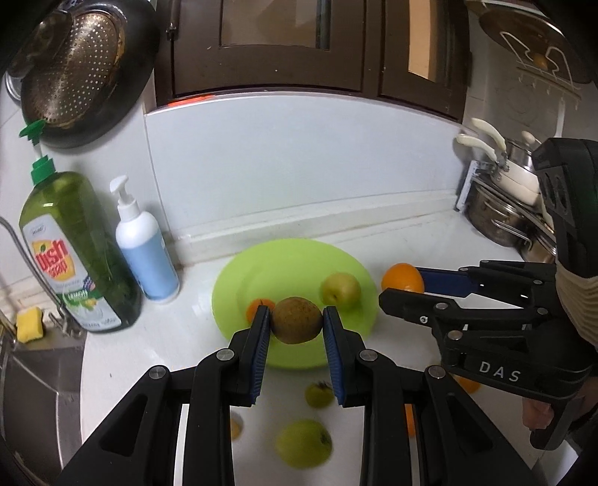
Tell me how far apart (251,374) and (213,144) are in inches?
11.61

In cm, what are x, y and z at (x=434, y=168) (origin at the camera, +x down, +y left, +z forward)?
(-20.7, -33.6, 45.6)

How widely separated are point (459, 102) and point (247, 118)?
615mm

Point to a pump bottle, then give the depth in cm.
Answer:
(144, 246), 22.6 cm

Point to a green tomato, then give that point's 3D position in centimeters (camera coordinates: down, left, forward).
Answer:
(319,394), at (13.5, -2.2, 19.0)

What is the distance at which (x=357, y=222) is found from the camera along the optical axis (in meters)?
0.446

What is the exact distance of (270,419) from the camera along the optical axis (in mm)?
187

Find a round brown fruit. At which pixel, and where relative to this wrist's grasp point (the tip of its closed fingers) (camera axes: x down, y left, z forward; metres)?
[296, 320], offset (-0.002, -0.001, -0.022)

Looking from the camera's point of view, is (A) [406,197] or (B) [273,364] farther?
(A) [406,197]

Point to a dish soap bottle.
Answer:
(75, 246)

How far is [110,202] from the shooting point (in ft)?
0.826

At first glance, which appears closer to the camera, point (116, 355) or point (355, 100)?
point (116, 355)

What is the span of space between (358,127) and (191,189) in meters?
0.285

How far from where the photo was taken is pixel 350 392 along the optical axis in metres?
0.066

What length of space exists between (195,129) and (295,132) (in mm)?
144

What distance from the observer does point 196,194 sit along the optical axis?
1.015 ft

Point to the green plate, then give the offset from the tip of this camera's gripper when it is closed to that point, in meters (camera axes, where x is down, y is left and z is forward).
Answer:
(283,265), offset (-0.016, 0.019, 0.223)

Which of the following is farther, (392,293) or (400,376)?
(392,293)

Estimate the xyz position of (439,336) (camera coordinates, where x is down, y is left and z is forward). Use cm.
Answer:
(4.1, -7.0, 9.2)

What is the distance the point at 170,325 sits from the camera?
0.267m

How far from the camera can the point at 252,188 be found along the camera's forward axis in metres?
0.339

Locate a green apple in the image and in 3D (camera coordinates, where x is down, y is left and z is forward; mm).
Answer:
[304,442], at (150, -6, 137)

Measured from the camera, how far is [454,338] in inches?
3.03
